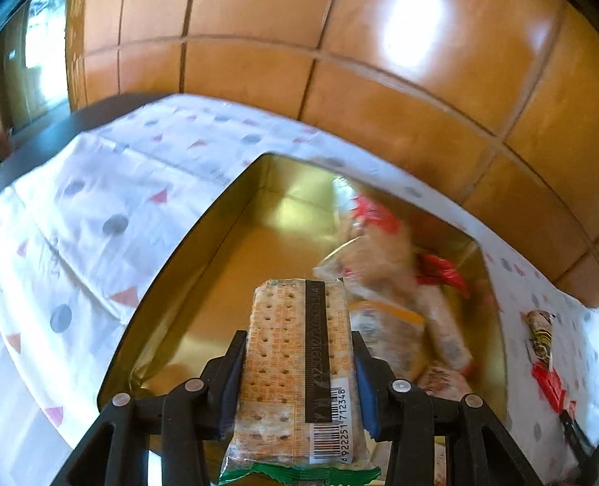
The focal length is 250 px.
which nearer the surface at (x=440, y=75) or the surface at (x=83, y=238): The surface at (x=83, y=238)
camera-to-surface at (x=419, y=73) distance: 0.344 meters
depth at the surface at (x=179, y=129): 0.376 meters
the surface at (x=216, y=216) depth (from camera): 0.199 meters
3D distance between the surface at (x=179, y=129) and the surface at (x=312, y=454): 0.468 meters
